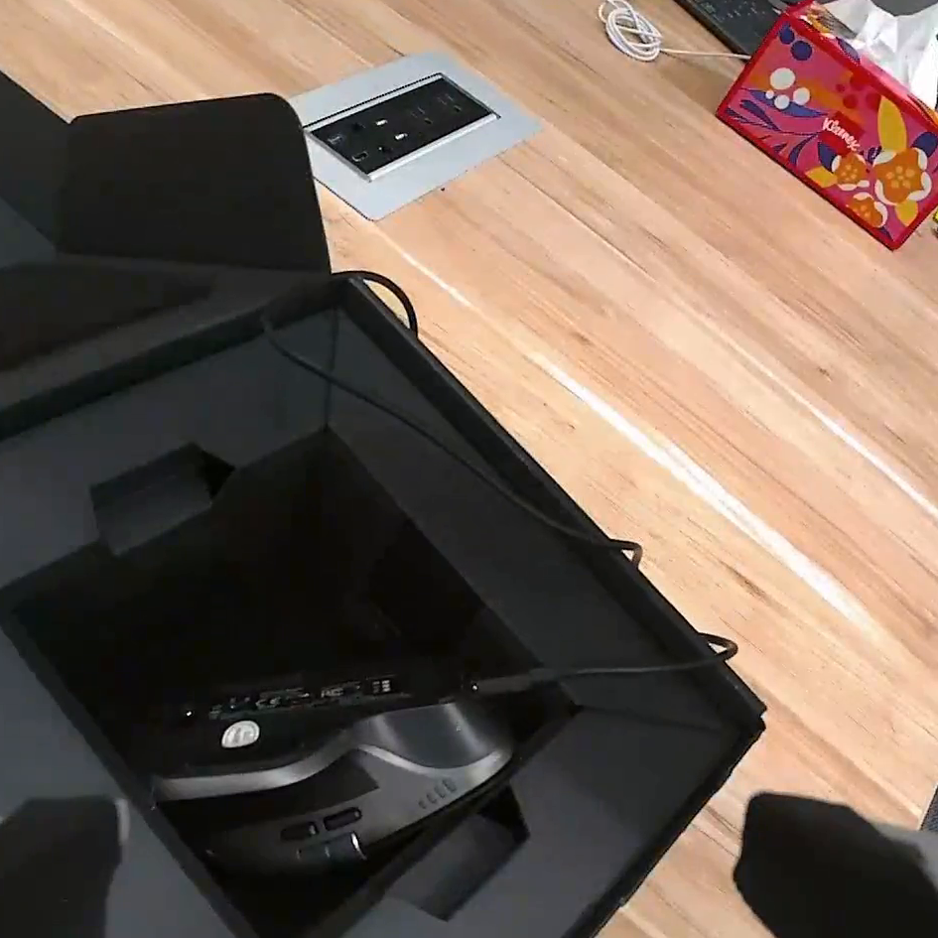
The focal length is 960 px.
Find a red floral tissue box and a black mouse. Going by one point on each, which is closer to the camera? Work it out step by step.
Red floral tissue box: at (848, 139), depth ≈ 88.0 cm
Black mouse: at (332, 788), depth ≈ 26.0 cm
Compare the depths: 26.0 < 88.0
Closer to the camera: black mouse
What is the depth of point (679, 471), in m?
0.603
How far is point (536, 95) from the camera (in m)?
0.810
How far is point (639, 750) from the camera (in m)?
0.291
